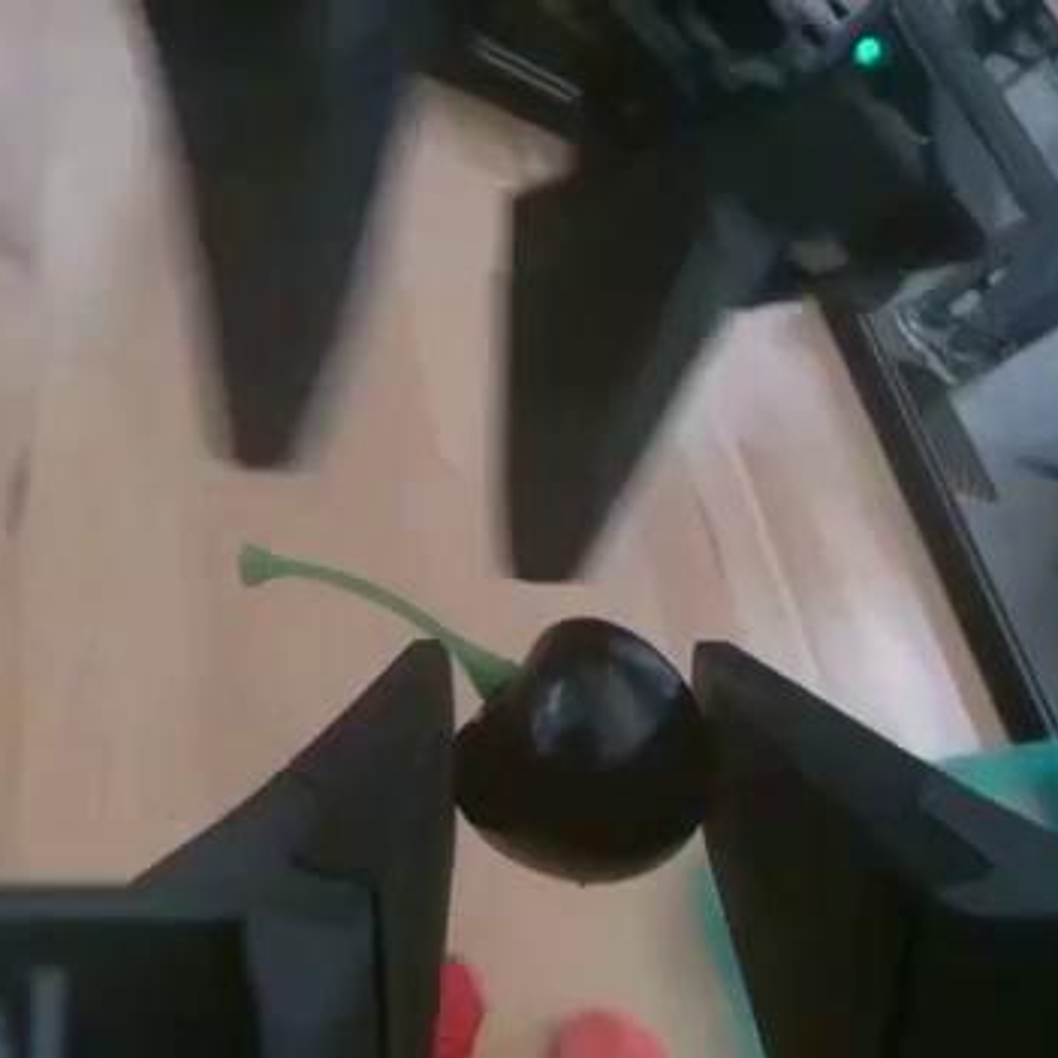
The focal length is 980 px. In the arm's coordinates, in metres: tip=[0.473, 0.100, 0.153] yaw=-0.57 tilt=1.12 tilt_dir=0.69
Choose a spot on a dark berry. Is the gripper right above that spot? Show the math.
Dark berry: at (589, 749)
Going straight down, the gripper lands at: (559, 706)
Error right in the image ≈ -0.004 m
Error up in the image ≈ -0.010 m
Image right, in the arm's axes = (cos(yaw), sin(yaw)) = (cos(-0.57), sin(-0.57)) = (0.842, -0.540)
Image up, in the arm's axes = (-sin(yaw), cos(yaw)) = (0.540, 0.842)
Move = error right · image right + error up · image up = -0.004 · (0.842, -0.540) + (-0.010) · (0.540, 0.842) = (-0.009, -0.006) m
Goal = tip + move = (0.473, 0.100) + (-0.009, -0.006) = (0.464, 0.094) m
Length of the move = √((-0.009)² + (-0.006)²) = 0.011 m
Lined up (within 0.02 m)? 0.011 < 0.02, so yes
